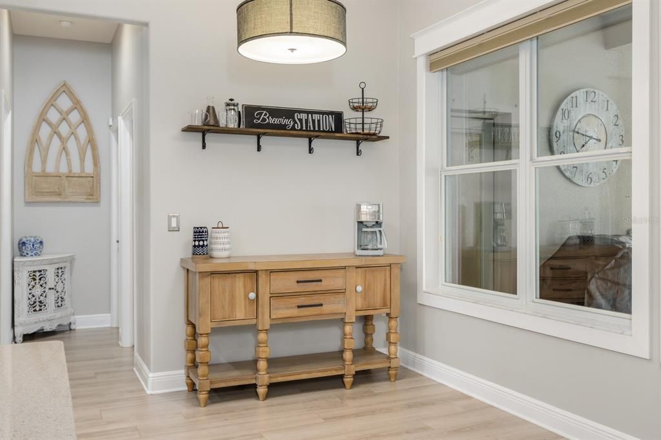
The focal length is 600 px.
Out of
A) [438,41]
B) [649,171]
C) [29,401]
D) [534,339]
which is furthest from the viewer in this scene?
[438,41]

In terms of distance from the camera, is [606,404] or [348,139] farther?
[348,139]

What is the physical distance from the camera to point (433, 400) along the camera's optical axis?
3.65 metres

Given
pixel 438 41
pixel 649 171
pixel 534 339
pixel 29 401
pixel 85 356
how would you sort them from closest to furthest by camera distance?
pixel 29 401 < pixel 649 171 < pixel 534 339 < pixel 438 41 < pixel 85 356

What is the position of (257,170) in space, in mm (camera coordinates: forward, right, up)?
(4141, -506, 341)

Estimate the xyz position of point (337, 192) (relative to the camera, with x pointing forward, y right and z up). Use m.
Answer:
(4.40, 0.05, 0.20)

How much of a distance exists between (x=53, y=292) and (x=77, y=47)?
96.7 inches

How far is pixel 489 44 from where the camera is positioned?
3.58 metres

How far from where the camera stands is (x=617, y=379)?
110 inches

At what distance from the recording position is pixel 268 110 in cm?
407

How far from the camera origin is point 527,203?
343cm

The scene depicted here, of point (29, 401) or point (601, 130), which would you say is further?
point (601, 130)

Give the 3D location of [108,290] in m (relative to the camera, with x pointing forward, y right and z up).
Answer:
(6.18, -2.29, -0.72)

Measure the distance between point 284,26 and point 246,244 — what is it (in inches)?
75.2

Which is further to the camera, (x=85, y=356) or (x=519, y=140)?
(x=85, y=356)

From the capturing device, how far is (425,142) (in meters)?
4.23

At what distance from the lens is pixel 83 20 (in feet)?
17.4

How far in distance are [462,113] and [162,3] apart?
6.86 feet

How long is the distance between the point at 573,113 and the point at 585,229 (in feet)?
2.01

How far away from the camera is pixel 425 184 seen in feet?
13.9

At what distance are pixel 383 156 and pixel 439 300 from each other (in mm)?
1184

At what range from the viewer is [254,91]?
13.5 ft

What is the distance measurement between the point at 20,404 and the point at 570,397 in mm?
2696
